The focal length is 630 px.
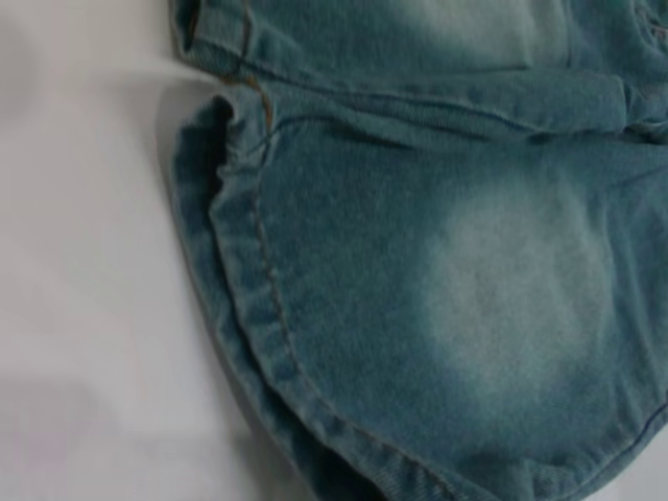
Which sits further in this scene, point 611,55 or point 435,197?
point 611,55

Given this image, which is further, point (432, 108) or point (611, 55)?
point (611, 55)

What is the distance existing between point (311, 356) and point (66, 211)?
0.079 m

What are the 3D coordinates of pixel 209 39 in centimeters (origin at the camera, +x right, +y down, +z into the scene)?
(-3.3, -6.0, 18.0)

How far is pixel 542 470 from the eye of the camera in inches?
9.90

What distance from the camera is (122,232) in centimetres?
16.0

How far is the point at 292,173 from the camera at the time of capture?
0.645 feet

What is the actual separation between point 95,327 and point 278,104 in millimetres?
74

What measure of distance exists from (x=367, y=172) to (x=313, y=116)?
40 millimetres

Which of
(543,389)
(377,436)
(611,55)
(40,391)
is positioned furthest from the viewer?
(611,55)

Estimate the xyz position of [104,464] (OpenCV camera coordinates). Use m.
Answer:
(-0.051, 0.049, 0.147)

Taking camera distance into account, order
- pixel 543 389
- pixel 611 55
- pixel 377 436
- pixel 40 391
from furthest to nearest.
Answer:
pixel 611 55, pixel 543 389, pixel 377 436, pixel 40 391

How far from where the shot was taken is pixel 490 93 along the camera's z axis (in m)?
0.228

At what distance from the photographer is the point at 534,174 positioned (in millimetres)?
297

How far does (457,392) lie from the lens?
0.763 ft

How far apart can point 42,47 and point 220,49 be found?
0.049 metres

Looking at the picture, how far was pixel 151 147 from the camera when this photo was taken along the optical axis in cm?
17.0

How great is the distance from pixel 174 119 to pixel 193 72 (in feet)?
0.055

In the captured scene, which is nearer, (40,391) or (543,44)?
(40,391)

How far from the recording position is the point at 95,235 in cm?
15.5

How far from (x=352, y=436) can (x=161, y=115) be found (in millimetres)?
108

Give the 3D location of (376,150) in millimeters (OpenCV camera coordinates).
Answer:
(18, -36, 227)

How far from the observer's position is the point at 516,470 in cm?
24.2
